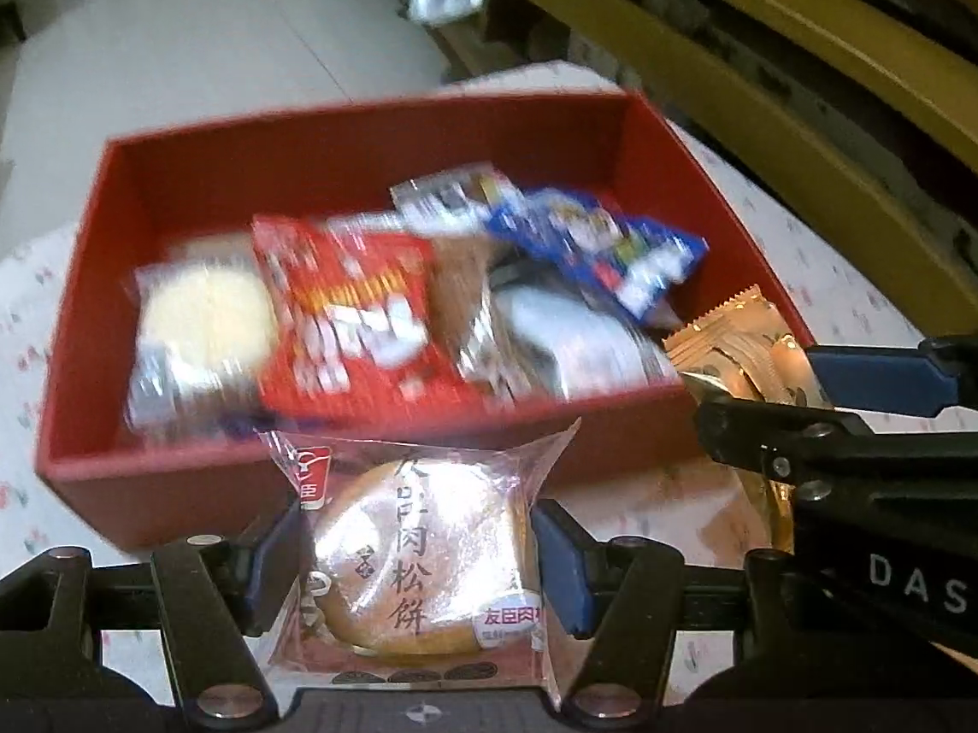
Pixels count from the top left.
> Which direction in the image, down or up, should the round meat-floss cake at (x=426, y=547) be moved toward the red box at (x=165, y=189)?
Up.
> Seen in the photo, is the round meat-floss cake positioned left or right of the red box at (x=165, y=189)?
Right.
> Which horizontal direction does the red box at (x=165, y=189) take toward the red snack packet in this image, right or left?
Right.
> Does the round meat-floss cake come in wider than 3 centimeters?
Yes.
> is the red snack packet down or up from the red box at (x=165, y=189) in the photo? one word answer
Down.
